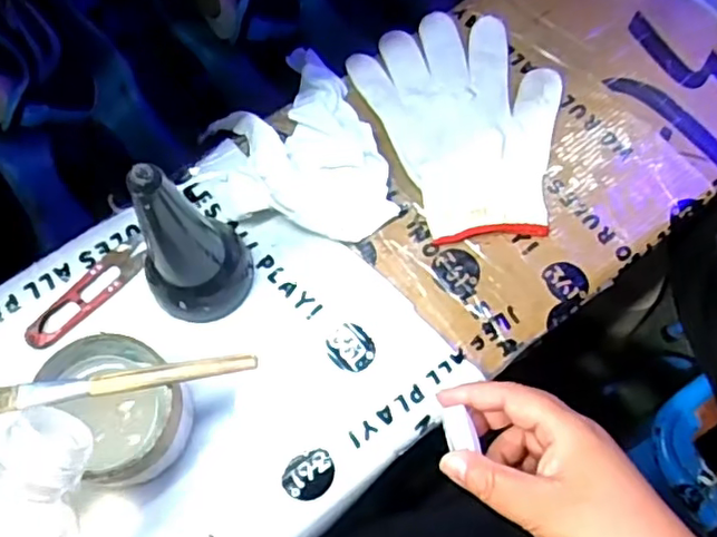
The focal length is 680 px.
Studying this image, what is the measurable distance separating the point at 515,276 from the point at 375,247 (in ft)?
0.33

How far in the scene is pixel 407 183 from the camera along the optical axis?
19.41 inches

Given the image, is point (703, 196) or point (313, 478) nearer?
point (313, 478)

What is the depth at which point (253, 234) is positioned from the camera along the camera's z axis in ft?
1.57

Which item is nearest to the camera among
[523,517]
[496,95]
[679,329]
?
[523,517]

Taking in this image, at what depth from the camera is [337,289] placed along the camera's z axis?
465mm

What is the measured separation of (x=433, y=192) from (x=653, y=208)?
0.16 meters

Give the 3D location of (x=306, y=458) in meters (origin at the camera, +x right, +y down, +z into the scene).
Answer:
(-0.033, 0.118, 0.420)

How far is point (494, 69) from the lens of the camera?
52.9 centimetres

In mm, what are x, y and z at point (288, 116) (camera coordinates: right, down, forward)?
(-53, -115, 509)

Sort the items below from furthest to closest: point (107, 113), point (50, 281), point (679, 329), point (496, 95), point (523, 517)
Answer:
point (679, 329)
point (107, 113)
point (496, 95)
point (50, 281)
point (523, 517)

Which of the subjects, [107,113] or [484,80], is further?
[107,113]

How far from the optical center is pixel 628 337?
112.7cm

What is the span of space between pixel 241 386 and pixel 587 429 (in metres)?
0.21

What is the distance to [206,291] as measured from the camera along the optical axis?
1.437 feet

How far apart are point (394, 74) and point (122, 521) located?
370mm

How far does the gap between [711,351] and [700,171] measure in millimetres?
556

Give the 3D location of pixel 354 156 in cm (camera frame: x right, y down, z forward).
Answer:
(-0.3, -8.1, 48.9)

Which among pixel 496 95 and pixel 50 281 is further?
pixel 496 95

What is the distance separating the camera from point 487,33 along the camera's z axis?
0.54 meters

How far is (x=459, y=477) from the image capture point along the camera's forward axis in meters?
0.36

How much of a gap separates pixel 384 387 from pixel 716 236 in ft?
2.30

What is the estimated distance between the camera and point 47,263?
1.518 ft
